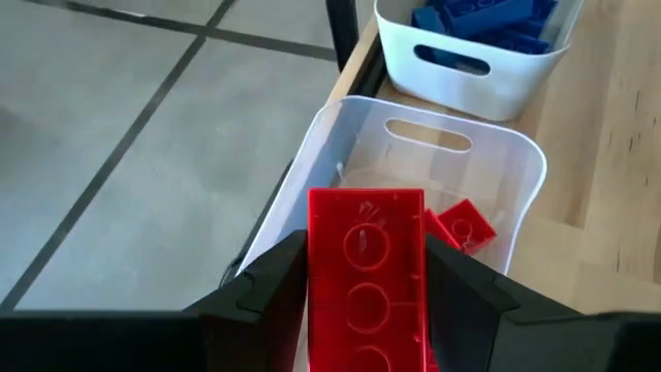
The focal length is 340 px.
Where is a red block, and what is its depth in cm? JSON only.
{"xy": [368, 271], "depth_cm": 8.9}
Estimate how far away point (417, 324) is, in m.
0.087
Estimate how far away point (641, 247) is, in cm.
22.1
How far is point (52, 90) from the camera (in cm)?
186.1
